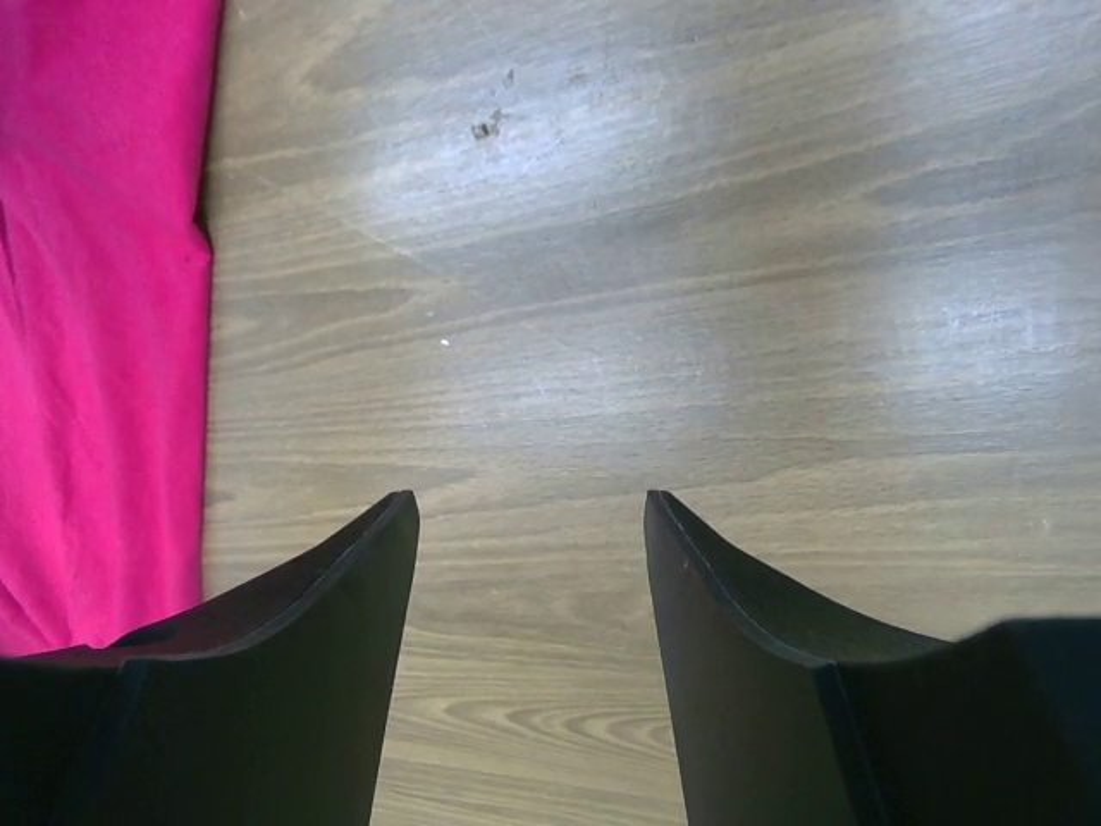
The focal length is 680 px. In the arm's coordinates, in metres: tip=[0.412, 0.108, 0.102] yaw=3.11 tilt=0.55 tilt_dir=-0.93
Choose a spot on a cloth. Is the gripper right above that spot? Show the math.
Cloth: at (105, 78)
Going straight down, the gripper lands at: (628, 371)
Error right in the picture ≈ -0.173 m
Error up in the picture ≈ 0.089 m
Picture right, in the arm's axes = (cos(yaw), sin(yaw)) = (cos(3.11), sin(3.11)) = (-1.000, 0.032)
Picture up, in the arm's axes = (-sin(yaw), cos(yaw)) = (-0.032, -1.000)
Move = error right * picture right + error up * picture up = -0.173 * (-1.000, 0.032) + 0.089 * (-0.032, -1.000) = (0.170, -0.095) m
Goal = tip + move = (0.412, 0.108) + (0.170, -0.095) = (0.582, 0.013) m
Distance to move = sqrt(0.170^2 + (-0.095)^2) = 0.195 m
Lined up (within 0.02 m)? 0.195 >= 0.02, so no
